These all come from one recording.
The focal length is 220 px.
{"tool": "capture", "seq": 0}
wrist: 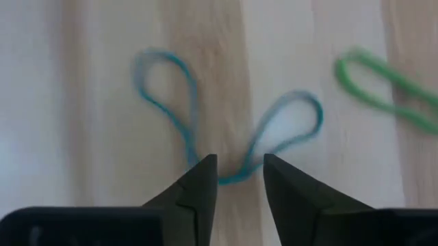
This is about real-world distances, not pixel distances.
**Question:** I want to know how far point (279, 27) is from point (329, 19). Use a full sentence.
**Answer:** As the crow flies, point (279, 27) to point (329, 19) is 0.031 m.

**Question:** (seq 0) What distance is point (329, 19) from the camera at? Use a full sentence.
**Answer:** As far as I can tell, point (329, 19) is 0.133 m from the camera.

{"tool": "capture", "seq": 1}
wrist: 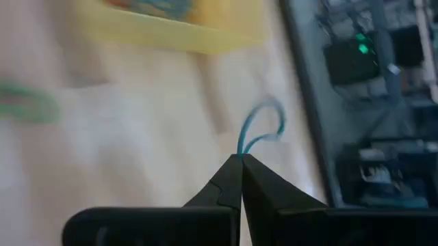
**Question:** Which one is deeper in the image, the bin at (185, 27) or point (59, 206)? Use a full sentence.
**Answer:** Between point (59, 206) and the bin at (185, 27), the object deeper in the scene is the bin at (185, 27).

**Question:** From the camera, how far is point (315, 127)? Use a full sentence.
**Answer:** Seen from the camera, point (315, 127) lies at a depth of 0.425 m.

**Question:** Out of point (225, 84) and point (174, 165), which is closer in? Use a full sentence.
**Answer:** Between point (225, 84) and point (174, 165), the lens is nearest to point (174, 165).

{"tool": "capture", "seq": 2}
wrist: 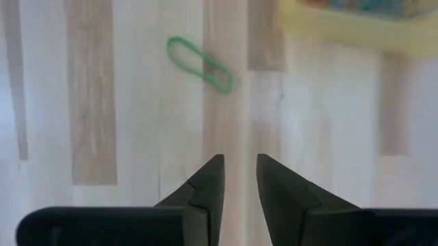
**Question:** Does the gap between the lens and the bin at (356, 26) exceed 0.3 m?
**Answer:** No

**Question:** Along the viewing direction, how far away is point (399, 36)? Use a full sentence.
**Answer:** Point (399, 36) sits 0.211 m from the camera.

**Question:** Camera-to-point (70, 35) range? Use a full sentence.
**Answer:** As far as I can tell, point (70, 35) is 0.212 m from the camera.

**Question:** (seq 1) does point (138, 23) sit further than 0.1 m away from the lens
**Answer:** Yes

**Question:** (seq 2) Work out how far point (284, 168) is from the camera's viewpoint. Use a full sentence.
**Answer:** Point (284, 168) has a depth from the camera of 0.088 m.

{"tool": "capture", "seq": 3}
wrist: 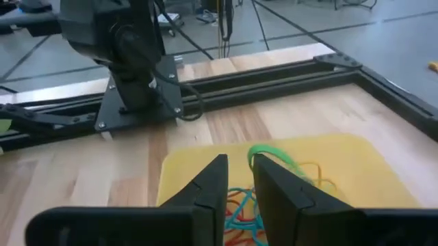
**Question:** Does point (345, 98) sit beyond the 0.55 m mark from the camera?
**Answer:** No

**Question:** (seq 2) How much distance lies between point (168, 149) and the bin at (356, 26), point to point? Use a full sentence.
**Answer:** From point (168, 149) to the bin at (356, 26) it is 0.216 m.

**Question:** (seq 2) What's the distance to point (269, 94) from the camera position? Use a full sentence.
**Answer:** In camera coordinates, point (269, 94) has a depth of 0.216 m.

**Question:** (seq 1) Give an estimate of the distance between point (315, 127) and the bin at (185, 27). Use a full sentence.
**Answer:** The Euclidean distance from point (315, 127) to the bin at (185, 27) measures 0.326 m.

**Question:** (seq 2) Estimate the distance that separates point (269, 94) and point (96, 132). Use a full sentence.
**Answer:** The 3D distance between point (269, 94) and point (96, 132) comes to 0.173 m.

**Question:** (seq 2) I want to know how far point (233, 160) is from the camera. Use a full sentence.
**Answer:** As far as I can tell, point (233, 160) is 0.220 m from the camera.

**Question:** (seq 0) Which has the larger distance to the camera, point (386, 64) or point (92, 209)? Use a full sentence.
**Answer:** Between point (386, 64) and point (92, 209), the object deeper in the scene is point (386, 64).

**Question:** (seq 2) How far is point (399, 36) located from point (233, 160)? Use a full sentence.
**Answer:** The vector from point (399, 36) to point (233, 160) has a length of 0.198 m.

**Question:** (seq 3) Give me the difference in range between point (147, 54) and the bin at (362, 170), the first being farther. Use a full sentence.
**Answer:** Point (147, 54) is farther from the camera than the bin at (362, 170) by 0.061 m.

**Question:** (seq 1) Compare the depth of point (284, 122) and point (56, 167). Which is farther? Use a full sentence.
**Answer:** Given point (284, 122) and point (56, 167), the farther one from the lens is point (284, 122).

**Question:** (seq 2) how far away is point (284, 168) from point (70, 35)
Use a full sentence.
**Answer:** Taking depth into account, point (70, 35) and point (284, 168) are 0.234 m apart.

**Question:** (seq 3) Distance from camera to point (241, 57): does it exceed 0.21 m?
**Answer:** Yes

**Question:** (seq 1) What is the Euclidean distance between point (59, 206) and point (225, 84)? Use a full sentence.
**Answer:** Between point (59, 206) and point (225, 84), the distance is 0.211 m.

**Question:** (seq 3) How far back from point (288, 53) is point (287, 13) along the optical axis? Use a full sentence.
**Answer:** Point (287, 13) is farther from the camera than point (288, 53) by 2.997 m.

